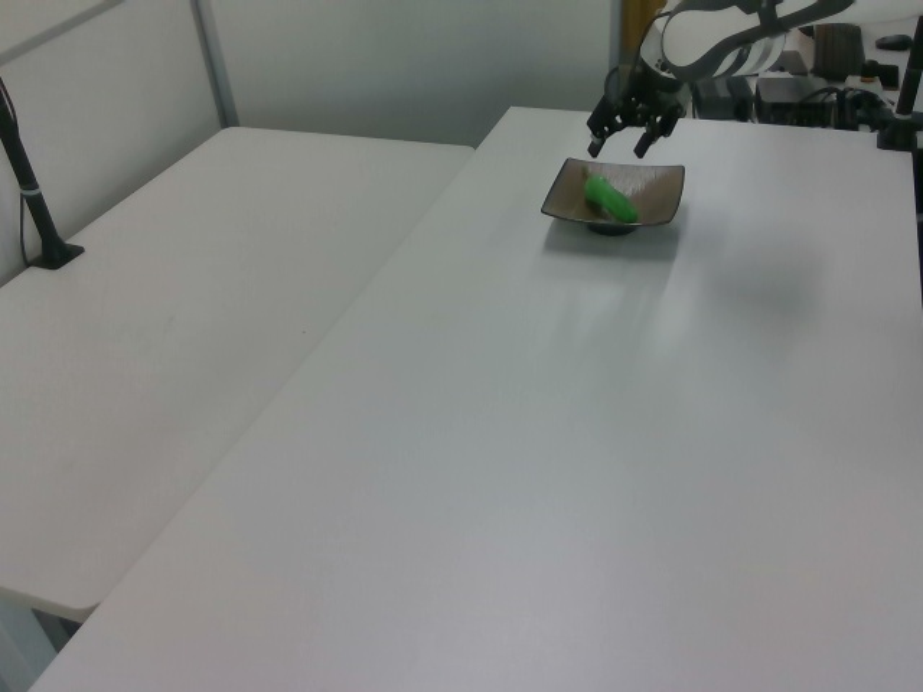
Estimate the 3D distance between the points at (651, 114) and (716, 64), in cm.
24.6
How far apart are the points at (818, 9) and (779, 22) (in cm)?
4.6
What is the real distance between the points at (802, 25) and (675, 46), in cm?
15.6
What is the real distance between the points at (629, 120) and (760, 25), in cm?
31.5
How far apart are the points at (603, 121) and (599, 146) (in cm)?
5.3
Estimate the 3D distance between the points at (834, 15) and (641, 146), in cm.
45.2
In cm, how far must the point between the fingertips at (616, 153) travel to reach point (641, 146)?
4.5
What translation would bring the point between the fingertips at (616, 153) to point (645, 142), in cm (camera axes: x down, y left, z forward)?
-1.9, -4.7, 0.0
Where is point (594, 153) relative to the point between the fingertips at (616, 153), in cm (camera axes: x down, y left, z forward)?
0.7, 4.0, -3.1
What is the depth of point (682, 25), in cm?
110.8
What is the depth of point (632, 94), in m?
1.315
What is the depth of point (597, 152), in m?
1.384
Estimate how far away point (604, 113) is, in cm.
132.4
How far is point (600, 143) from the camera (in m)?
1.374
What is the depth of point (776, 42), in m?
1.162
